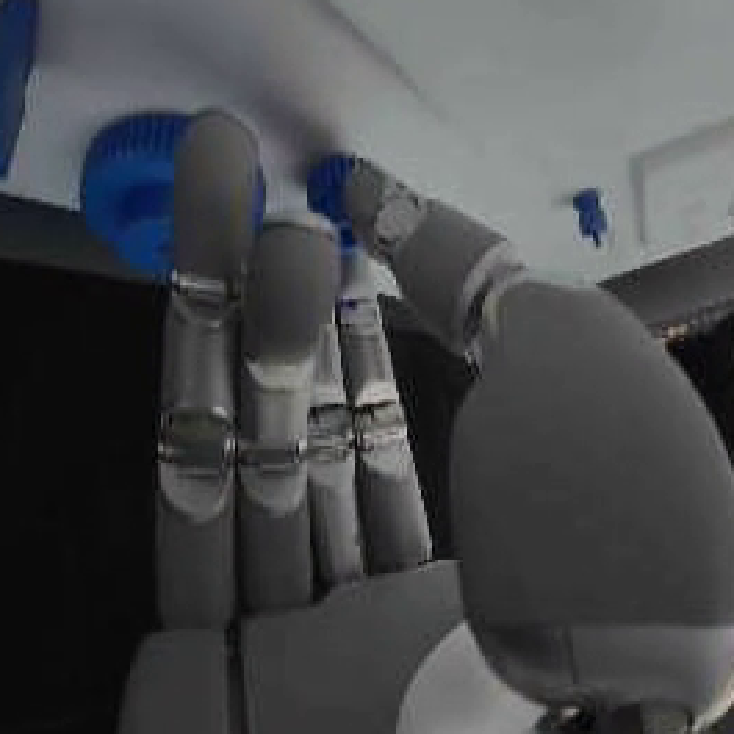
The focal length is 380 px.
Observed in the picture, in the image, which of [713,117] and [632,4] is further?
[713,117]

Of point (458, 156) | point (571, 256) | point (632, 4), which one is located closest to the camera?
point (632, 4)

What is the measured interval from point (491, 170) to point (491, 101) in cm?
4.0

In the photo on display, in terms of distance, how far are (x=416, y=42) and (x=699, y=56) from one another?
8.8 centimetres

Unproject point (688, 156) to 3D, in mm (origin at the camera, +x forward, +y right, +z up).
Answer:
(105, 128, 70)

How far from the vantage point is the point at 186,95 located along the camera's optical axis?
0.08m

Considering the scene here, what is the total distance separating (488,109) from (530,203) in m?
0.07

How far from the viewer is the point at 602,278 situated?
0.875ft

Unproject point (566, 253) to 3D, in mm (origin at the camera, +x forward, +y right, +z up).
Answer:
(209, 125, 58)

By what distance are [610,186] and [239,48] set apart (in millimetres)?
158

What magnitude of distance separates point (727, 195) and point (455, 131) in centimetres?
16.9

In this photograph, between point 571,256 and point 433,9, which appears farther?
point 571,256

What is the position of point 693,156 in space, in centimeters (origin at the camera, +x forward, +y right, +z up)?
(10.3, 13.1, 7.0)

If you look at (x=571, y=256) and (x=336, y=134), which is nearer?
(x=336, y=134)

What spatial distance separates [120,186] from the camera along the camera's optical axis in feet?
0.31

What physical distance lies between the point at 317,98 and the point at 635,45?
0.09 m

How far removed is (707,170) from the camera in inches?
4.35

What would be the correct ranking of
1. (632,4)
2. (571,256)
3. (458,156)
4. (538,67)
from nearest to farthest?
(632,4) < (538,67) < (458,156) < (571,256)

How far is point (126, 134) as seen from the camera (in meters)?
0.08

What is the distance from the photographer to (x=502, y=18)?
6.5cm

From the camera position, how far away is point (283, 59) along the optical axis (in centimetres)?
7.9

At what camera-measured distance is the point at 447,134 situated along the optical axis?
10.9cm

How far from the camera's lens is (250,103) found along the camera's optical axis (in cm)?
9.0
